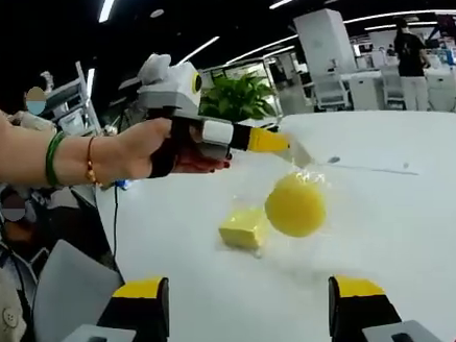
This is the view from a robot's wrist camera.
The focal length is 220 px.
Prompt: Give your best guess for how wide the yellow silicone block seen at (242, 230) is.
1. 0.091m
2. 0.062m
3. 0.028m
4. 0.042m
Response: 1

